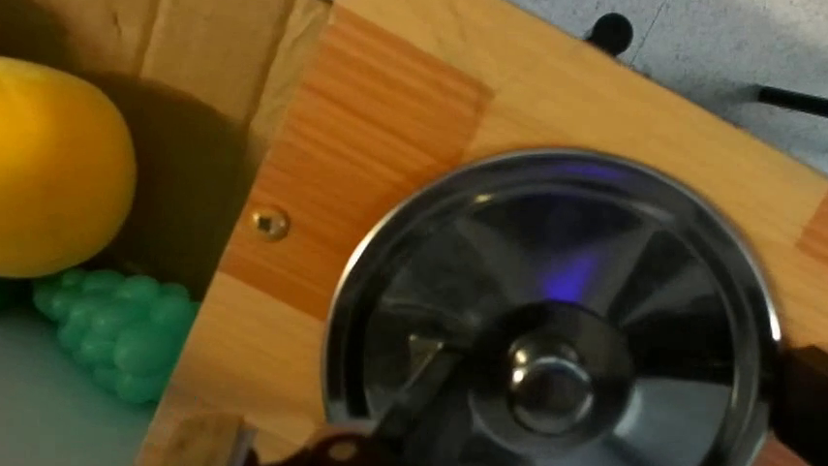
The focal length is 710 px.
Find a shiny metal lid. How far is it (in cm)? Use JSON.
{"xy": [553, 344], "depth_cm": 15.0}
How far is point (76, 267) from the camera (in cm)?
25.6
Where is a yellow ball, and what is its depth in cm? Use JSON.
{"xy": [12, 165], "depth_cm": 20.2}
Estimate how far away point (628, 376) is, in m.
0.154
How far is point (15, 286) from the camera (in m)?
0.255
